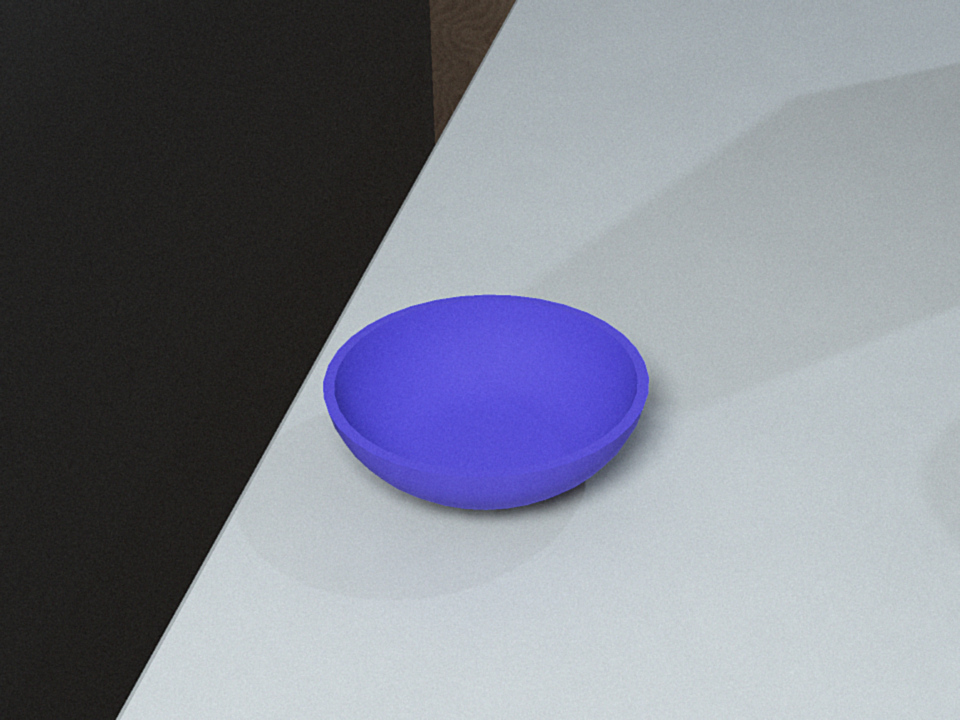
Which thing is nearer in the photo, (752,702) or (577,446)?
(752,702)

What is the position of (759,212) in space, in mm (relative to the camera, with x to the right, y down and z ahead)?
(92, -49, 619)

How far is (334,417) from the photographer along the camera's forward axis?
1.576 feet

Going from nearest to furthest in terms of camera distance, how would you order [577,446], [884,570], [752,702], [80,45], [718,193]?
[752,702] → [884,570] → [577,446] → [718,193] → [80,45]

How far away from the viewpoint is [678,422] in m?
0.52

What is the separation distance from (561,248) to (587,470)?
14.7cm

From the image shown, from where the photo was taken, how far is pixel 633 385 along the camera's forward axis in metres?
0.49

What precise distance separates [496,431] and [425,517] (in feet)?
0.12

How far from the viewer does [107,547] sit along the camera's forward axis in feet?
2.50

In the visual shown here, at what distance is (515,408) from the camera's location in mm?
521

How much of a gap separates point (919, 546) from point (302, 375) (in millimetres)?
566

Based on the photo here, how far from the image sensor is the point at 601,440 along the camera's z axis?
469mm

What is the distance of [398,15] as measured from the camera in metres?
1.11

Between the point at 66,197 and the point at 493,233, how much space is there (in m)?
0.17

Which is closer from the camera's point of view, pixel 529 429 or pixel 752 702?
pixel 752 702

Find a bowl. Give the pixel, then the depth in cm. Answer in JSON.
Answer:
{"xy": [486, 398], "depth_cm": 52.4}

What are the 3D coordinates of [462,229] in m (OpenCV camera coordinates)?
(-0.006, -0.043, 0.614)

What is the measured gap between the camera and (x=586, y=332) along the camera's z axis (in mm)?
518
